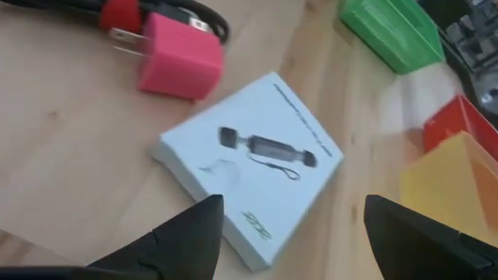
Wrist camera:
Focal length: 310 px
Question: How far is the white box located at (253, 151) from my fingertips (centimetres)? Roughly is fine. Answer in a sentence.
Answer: The Euclidean distance from the gripper fingertips to the white box located at (253, 151) is 8 centimetres.

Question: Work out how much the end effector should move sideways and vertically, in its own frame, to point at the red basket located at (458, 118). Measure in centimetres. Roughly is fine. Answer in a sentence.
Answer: The alignment correction needed for the red basket located at (458, 118) in the gripper's own frame is 21 centimetres right and 3 centimetres down.

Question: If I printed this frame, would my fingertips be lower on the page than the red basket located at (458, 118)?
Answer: Yes.

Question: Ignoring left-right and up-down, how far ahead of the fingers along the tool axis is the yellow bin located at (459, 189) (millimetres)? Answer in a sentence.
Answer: Counting only the direction the gripper points, the yellow bin located at (459, 189) is ahead of the jaw tips by 117 millimetres.

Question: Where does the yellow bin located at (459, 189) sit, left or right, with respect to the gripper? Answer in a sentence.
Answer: The side of the gripper that the yellow bin located at (459, 189) is on is the right.

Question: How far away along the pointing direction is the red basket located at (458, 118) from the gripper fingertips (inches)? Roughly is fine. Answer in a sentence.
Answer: The fingertips would come level with the red basket located at (458, 118) after a forward move of 10 inches.

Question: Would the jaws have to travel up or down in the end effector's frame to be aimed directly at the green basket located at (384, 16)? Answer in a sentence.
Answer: In the tool frame, pointing straight at the green basket located at (384, 16) requires the gripper to move up.

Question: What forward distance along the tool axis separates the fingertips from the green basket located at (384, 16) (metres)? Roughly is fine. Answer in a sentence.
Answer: The approach-axis offset between the TCP and the green basket located at (384, 16) is 0.31 metres.

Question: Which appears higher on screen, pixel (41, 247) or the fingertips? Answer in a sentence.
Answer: In the camera image, the fingertips appear higher than pixel (41, 247).

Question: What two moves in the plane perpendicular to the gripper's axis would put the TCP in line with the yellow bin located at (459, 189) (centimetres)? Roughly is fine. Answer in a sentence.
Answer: The alignment correction needed for the yellow bin located at (459, 189) in gripper coordinates is 14 centimetres right and 5 centimetres down.

